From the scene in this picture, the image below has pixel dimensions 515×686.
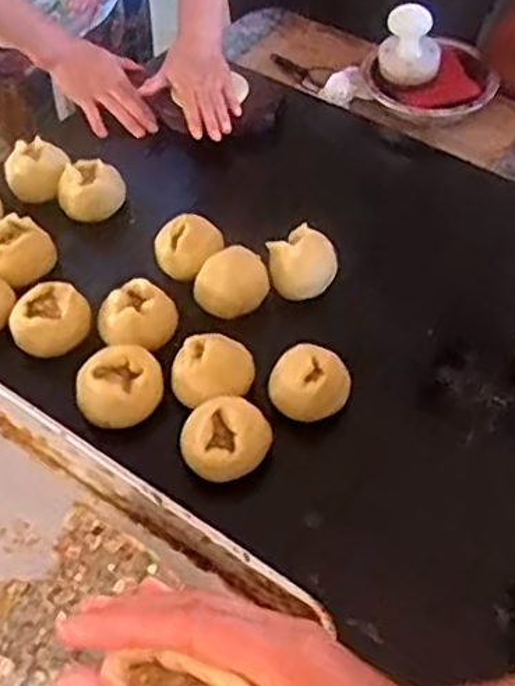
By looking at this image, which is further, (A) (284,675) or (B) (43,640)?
(B) (43,640)

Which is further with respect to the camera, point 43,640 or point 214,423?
point 214,423

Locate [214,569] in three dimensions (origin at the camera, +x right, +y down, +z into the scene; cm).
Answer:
(-3.3, 18.7, 69.4)

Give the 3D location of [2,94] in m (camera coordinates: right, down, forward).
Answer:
(-0.390, -0.387, 1.224)

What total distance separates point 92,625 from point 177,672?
39 millimetres

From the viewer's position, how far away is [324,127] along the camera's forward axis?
1.107m

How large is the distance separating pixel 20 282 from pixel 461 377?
19.11 inches

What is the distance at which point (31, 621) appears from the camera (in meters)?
0.631

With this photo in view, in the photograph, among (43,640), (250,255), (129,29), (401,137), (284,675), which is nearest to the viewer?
(284,675)

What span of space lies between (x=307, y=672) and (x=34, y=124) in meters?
1.127

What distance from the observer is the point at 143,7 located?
1.351m

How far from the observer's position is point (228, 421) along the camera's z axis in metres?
0.725

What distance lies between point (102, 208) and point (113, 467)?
350 mm

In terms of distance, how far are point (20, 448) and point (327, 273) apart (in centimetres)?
34.7

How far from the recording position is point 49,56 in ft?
3.409

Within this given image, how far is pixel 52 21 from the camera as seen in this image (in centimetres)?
104.5

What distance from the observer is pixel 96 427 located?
80.2cm

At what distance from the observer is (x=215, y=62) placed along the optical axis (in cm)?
105.1

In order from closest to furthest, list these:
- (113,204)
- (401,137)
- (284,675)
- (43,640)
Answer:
(284,675), (43,640), (113,204), (401,137)

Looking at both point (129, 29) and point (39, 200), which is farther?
point (129, 29)

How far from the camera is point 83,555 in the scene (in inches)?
26.09

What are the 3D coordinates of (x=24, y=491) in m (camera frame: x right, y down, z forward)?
(-0.206, 0.129, 0.755)

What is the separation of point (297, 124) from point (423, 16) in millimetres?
241
